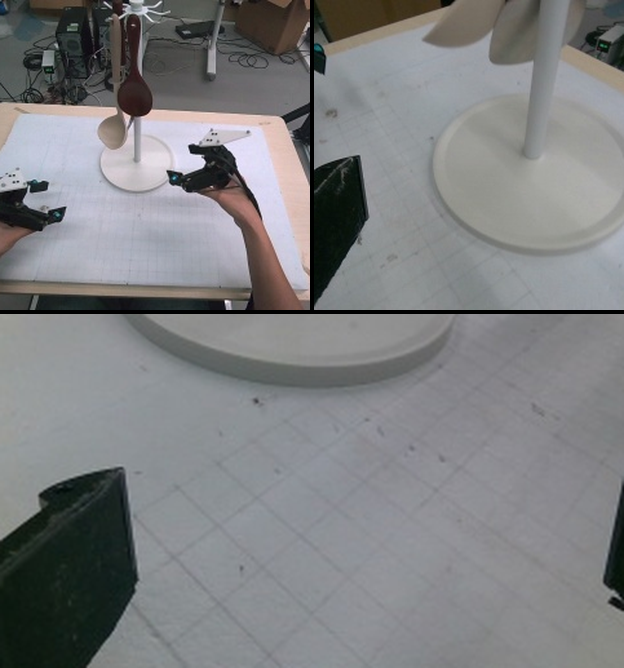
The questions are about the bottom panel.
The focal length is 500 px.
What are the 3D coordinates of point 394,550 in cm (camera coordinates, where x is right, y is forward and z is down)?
(3.1, 18.8, 2.2)

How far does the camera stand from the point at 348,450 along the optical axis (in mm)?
219

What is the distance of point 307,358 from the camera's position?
239mm

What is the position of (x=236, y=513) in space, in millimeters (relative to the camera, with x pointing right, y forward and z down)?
(-28, 189, 8)

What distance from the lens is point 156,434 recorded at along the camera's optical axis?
21.0 centimetres

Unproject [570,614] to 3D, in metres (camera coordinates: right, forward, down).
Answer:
(0.094, 0.180, 0.045)

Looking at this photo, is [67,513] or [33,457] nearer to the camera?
[67,513]

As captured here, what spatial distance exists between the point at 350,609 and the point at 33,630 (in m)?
0.118

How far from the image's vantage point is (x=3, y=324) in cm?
24.4

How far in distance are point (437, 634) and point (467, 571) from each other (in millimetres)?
30

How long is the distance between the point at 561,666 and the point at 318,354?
0.168 metres

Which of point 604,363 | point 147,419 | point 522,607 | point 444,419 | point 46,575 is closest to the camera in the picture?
point 46,575

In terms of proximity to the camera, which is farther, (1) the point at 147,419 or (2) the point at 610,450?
(2) the point at 610,450

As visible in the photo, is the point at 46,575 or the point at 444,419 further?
the point at 444,419

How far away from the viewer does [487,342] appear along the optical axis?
29.3 cm

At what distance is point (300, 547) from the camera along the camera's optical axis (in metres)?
0.183

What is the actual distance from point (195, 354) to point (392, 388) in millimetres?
99

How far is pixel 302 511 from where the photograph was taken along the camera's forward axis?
0.194 m

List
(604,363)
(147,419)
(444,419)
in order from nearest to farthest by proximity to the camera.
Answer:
(147,419) → (444,419) → (604,363)

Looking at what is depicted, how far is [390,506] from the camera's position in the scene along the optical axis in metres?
0.201

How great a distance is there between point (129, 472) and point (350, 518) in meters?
0.088

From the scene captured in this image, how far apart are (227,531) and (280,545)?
0.78 inches

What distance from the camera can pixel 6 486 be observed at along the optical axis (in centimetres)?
18.3
